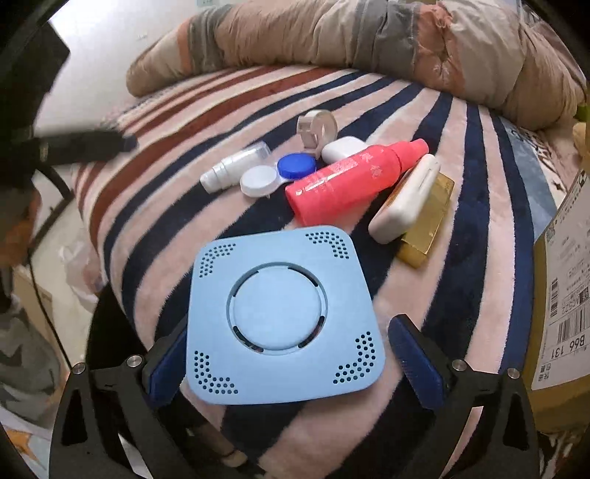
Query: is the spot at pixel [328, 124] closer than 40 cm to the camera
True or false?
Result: True.
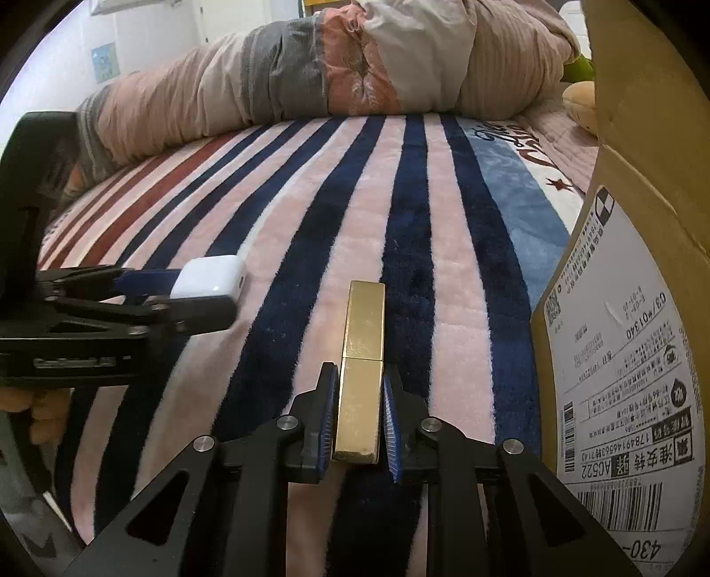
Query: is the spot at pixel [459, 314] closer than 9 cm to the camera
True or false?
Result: False.
